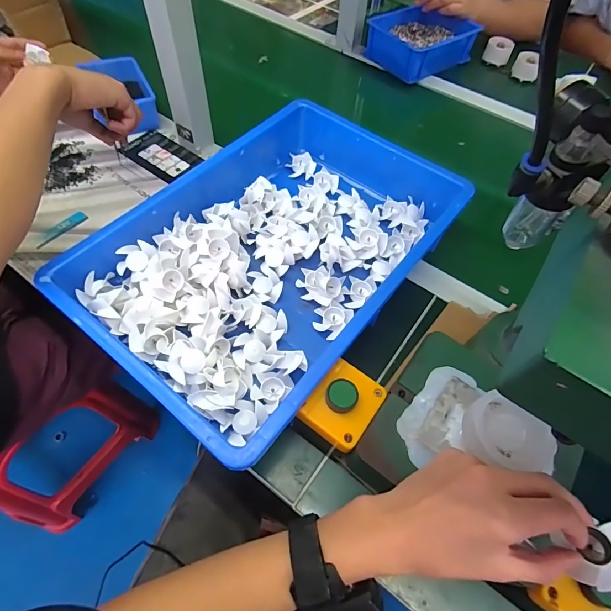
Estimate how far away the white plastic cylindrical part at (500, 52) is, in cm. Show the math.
Opposite edges: (504, 37), (492, 66)
True size ≈ 6.5 cm
Apparent size = √((504 − 492)² + (66 − 37)²) = 31 px
Focal length ≈ 380 px
Depth = focal length × true size / apparent size = 380 × 6.5 / 31 = 79.7 cm
